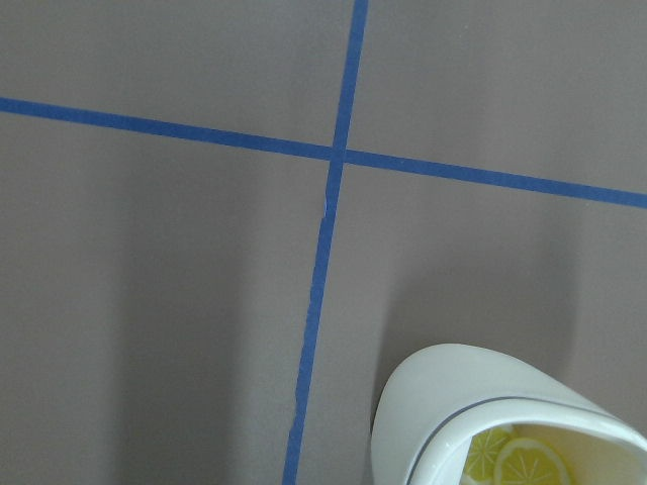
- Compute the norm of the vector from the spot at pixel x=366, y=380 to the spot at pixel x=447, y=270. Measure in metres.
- 0.10 metres
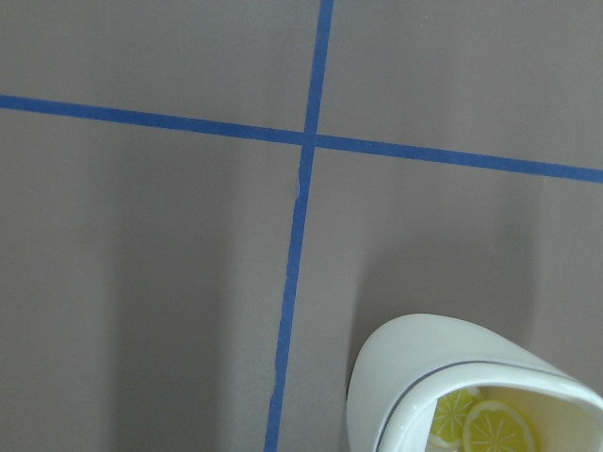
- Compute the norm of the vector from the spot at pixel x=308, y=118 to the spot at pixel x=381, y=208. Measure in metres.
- 0.09 metres
